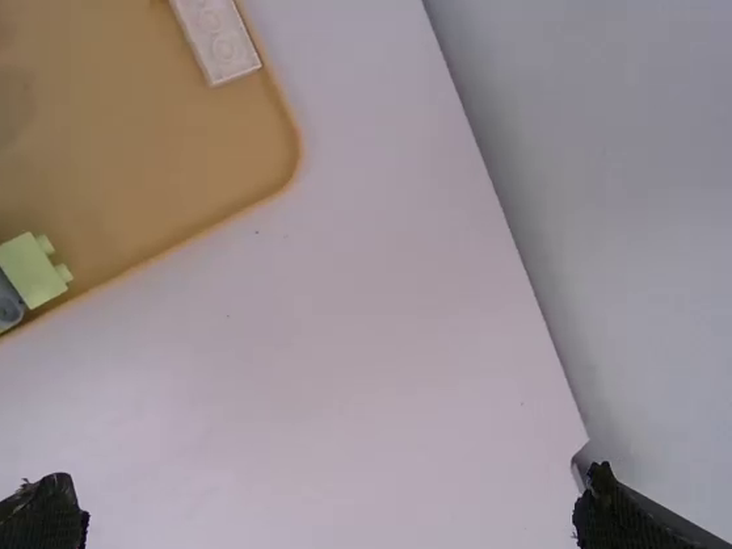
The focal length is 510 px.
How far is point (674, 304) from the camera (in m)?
0.35
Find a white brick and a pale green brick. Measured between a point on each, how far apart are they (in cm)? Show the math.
White brick: pixel (217, 40), depth ~ 28.6 cm
Pale green brick: pixel (30, 269), depth ~ 23.9 cm
Difference across the image ~ 15.5 cm
Depth difference = 28.6 - 23.9 = 4.7 cm
Straight-line distance = sqrt(difference across the image**2 + depth difference**2) = sqrt(15.5**2 + 4.7**2) = 16.2 cm
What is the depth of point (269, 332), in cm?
32.8
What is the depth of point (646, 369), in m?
0.40
